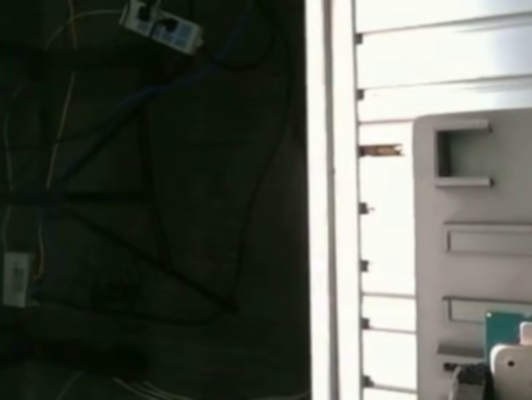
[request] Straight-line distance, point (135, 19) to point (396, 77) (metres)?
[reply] 1.05m.
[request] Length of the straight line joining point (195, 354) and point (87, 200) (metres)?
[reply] 0.44m.
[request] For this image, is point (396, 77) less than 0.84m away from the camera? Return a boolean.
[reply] True
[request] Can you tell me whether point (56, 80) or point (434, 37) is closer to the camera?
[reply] Point (434, 37).
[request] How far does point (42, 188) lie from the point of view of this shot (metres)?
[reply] 1.40m.
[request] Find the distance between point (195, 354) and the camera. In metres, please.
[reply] 1.27m.
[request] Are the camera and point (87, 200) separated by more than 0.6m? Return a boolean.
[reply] True
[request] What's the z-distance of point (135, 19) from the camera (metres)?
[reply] 1.30m.
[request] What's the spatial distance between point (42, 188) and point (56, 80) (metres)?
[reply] 0.27m.
